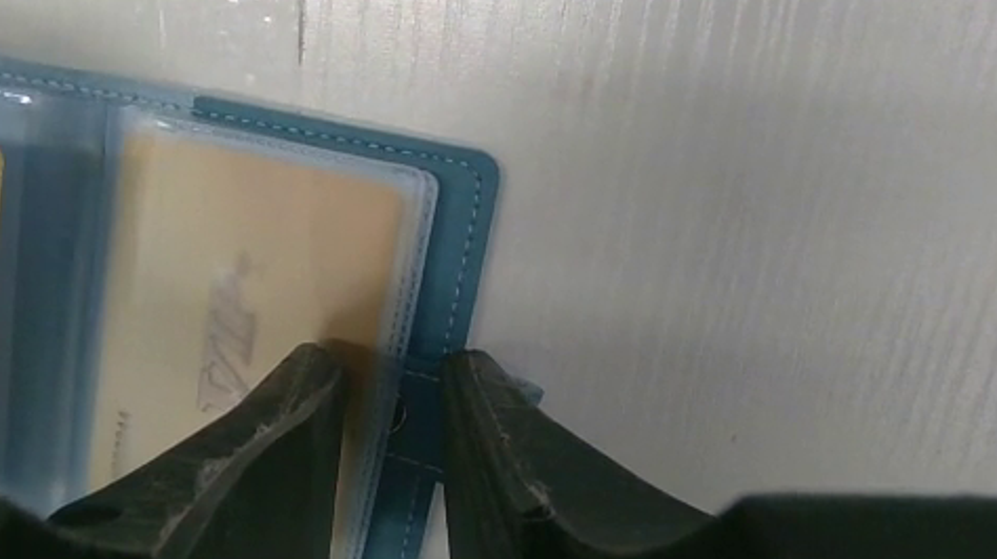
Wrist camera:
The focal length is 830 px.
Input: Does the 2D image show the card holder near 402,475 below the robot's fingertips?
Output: Yes.
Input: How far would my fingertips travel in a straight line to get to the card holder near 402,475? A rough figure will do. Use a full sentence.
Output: The straight-line distance between the gripper tips and the card holder near 402,475 is 3 centimeters.
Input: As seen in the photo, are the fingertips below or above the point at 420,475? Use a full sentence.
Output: The fingertips appear above the point at 420,475 in the photo.
